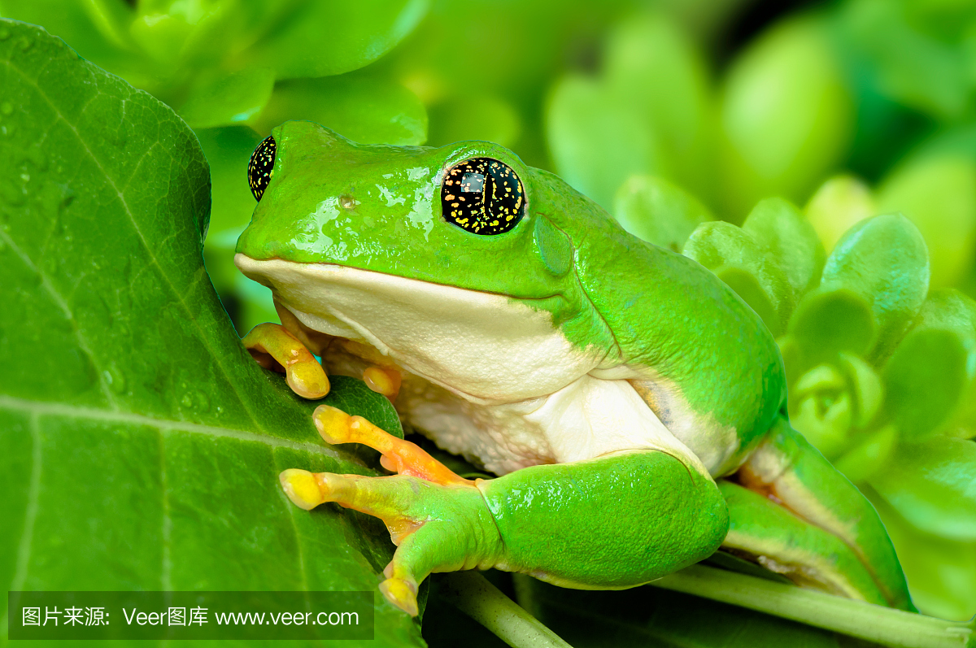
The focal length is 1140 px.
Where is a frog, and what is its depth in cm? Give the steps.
Position in the image: (537, 380)
Opposite edges: (249, 180), (912, 609)
Span in pixels = √((912 - 249)² + (609 - 180)²) = 790 px
True span ≈ 7.0 cm
Distance from the camera = focal length × true span / span in pixels = 1140 × 7.0 / 790 = 10.1 cm
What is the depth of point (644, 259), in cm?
10.6
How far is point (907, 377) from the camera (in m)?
0.13
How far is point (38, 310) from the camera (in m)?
0.08
